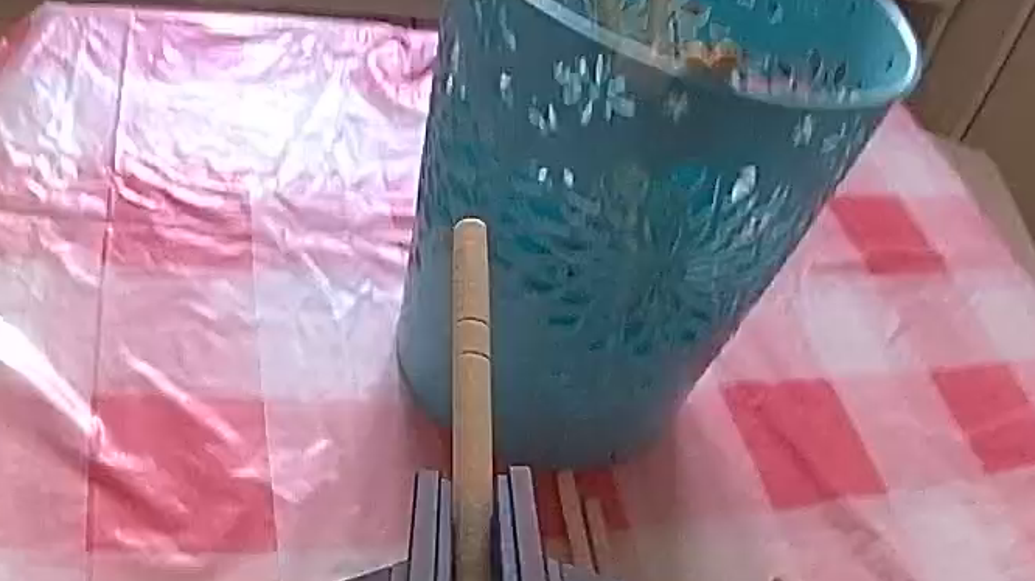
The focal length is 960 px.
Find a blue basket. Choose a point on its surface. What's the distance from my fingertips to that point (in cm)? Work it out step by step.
Where the fingertips would meet: at (454, 505), depth ≈ 13.1 cm
Blue basket: at (639, 196), depth ≈ 21.2 cm
Ahead = object depth - fingertip depth = 21.2 - 13.1 = 8.1 cm
Right of the fingertips ≈ 4.1 cm
Down from the fingertips ≈ -4.8 cm
Total distance = √(ahead² + right² + down²) = √(8.1² + 4.1² + (-4.8)²) = 10.3 cm
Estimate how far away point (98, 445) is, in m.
0.266
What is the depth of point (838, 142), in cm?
20.6
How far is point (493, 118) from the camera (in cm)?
22.2
